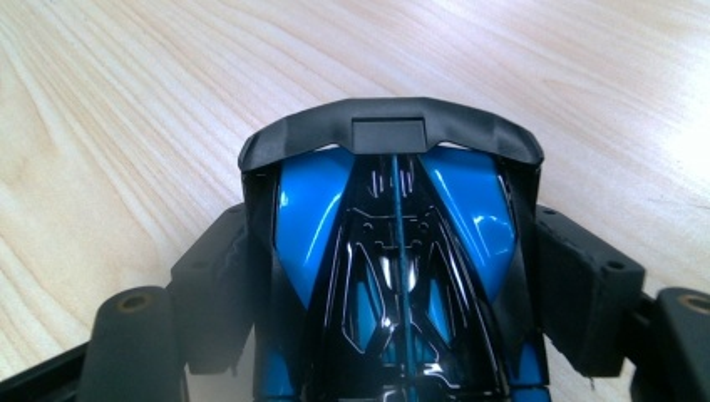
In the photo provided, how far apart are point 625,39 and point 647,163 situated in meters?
0.07

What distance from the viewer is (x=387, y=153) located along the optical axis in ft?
0.25

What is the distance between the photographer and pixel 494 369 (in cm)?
6.8

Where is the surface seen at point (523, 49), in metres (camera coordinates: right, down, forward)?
(0.078, -0.069, 0.166)

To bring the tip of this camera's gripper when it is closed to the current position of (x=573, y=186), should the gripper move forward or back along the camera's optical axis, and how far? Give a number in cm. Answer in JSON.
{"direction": "forward", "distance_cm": 2.1}

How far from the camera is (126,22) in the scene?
182 millimetres

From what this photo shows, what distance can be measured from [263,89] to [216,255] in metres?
0.11

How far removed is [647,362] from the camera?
0.197ft

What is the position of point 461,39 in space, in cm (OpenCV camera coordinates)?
(5.0, -7.5, 17.0)

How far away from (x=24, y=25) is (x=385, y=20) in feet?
0.60

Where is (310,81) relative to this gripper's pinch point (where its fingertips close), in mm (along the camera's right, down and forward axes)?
(-28, -59, 48)

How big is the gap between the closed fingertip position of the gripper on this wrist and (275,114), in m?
0.07

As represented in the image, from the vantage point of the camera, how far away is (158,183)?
13.9 cm

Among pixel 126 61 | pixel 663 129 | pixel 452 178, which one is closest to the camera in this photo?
pixel 452 178

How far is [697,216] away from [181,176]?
0.615 ft

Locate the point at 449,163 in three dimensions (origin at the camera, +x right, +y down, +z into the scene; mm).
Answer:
(20, -8, 77)

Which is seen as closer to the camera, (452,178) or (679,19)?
(452,178)

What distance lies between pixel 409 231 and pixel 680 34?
0.614 ft

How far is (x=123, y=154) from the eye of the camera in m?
0.14

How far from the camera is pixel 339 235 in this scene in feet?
0.24

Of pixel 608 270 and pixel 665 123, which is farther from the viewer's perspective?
pixel 665 123

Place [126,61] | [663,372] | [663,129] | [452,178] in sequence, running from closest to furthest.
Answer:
1. [663,372]
2. [452,178]
3. [663,129]
4. [126,61]

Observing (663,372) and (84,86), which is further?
(84,86)

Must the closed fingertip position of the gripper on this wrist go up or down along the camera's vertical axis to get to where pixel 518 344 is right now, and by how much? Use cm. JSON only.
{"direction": "down", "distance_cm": 2.1}

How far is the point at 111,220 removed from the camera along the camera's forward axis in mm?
132

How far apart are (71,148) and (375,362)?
153 millimetres

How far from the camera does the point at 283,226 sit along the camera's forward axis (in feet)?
0.25
